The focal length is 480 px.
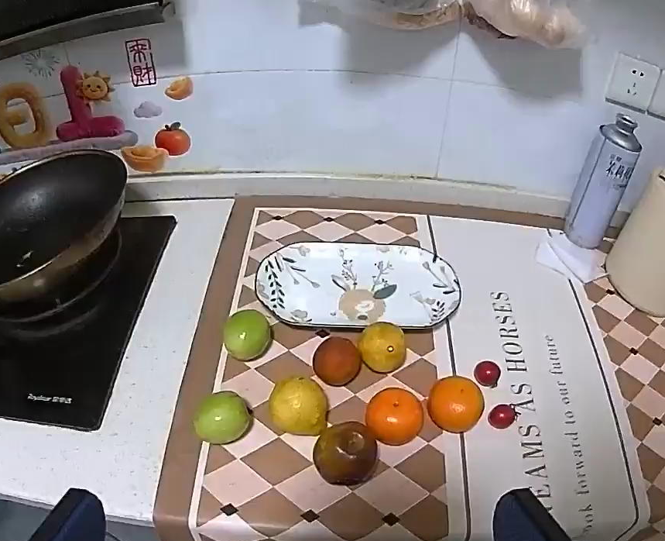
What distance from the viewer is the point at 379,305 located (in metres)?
0.632

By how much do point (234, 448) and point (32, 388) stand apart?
0.959 feet

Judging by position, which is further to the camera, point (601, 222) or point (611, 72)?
point (601, 222)

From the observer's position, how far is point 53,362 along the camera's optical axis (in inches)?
21.51

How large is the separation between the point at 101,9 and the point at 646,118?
0.848 metres

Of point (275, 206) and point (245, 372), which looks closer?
point (245, 372)

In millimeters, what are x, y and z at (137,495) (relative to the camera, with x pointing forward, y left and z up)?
(432, 207, -234)

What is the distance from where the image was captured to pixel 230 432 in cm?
46.8

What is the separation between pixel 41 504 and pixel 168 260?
403 mm

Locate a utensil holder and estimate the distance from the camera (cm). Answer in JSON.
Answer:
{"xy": [662, 260], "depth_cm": 59.9}

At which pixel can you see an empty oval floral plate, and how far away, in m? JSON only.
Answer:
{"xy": [293, 276], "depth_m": 0.666}

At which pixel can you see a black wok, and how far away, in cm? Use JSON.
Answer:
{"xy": [33, 222], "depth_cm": 65.7}

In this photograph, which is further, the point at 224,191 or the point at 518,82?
the point at 224,191

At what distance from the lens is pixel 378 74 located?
2.216 ft

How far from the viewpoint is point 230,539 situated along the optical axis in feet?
1.390

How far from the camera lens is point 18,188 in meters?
0.650

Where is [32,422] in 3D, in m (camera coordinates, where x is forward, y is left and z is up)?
(0.484, 0.375, -0.177)

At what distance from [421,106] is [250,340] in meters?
0.446

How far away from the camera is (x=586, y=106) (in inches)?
26.68

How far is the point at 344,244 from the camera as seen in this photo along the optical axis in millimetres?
692

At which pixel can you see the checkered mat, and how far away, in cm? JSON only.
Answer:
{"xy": [293, 524], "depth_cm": 42.1}

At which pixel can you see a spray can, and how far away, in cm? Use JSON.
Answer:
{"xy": [599, 184], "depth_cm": 68.6}
